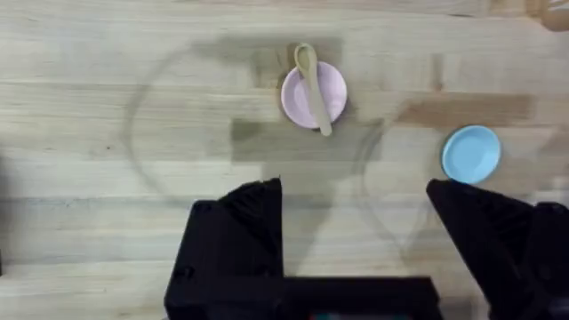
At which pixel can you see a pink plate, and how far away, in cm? (331, 87), 39.1 cm
